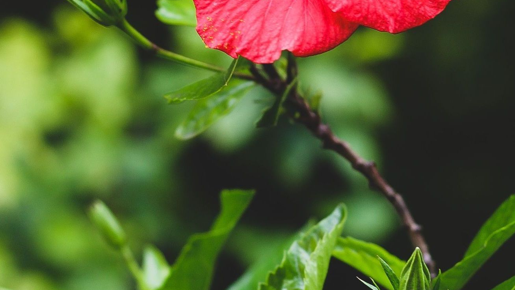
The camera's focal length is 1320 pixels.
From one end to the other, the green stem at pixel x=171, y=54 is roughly 1.9 inches.
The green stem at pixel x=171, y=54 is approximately 0.1 inches in width.
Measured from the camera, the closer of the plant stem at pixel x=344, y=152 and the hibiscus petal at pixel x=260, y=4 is the hibiscus petal.
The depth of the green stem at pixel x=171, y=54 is 17.2 inches.
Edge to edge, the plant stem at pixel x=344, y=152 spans 0.2 inches.
